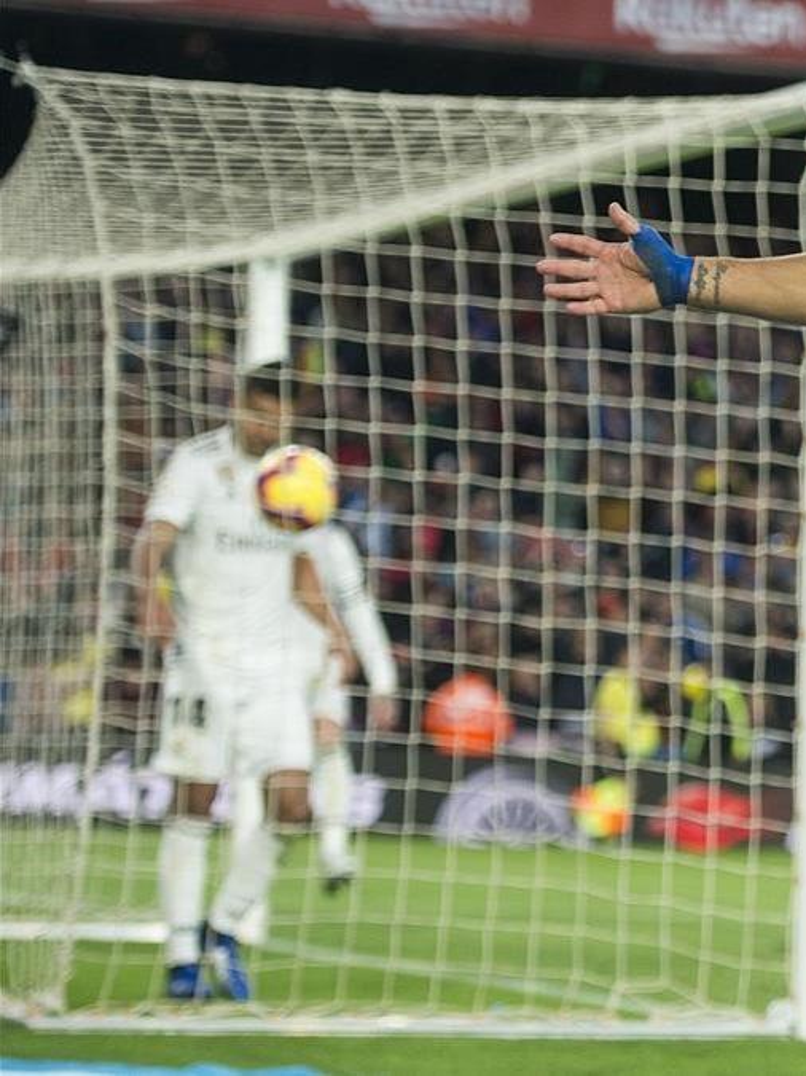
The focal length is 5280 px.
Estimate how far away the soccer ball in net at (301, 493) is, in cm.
1754.7
